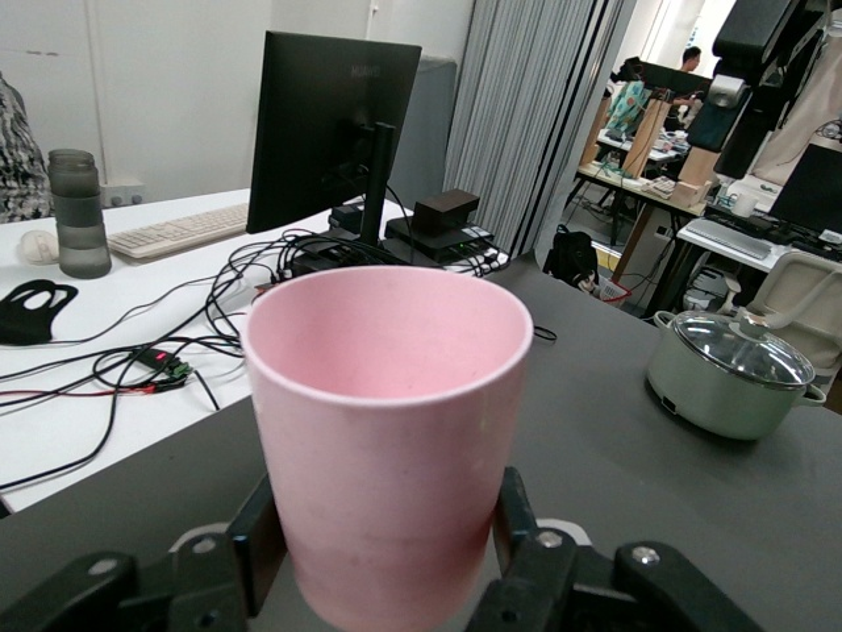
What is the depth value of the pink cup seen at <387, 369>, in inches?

Depth: 6.2 in.

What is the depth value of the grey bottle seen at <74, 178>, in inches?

Depth: 32.6 in.

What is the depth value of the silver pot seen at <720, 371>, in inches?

Depth: 33.4 in.

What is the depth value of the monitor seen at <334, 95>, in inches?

Depth: 35.1 in.

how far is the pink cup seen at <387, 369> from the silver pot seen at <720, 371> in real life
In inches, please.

Approximately 33.8 in.

